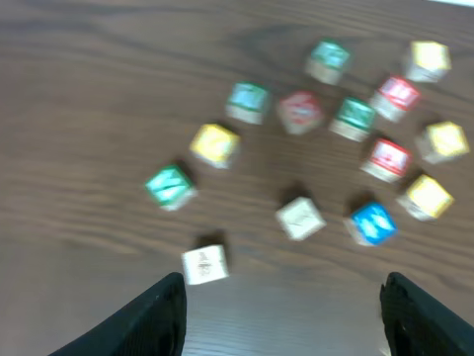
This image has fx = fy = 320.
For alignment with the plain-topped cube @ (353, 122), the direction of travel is right.
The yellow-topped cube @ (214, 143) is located 23.6cm from the end effector's fingertips.
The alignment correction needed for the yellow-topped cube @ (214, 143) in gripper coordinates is 6.5cm to the left and 3.5cm down.
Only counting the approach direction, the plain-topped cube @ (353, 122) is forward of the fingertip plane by 25.0cm.
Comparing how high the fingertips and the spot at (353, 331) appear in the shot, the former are higher.
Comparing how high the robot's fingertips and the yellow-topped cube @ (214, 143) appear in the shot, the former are lower.
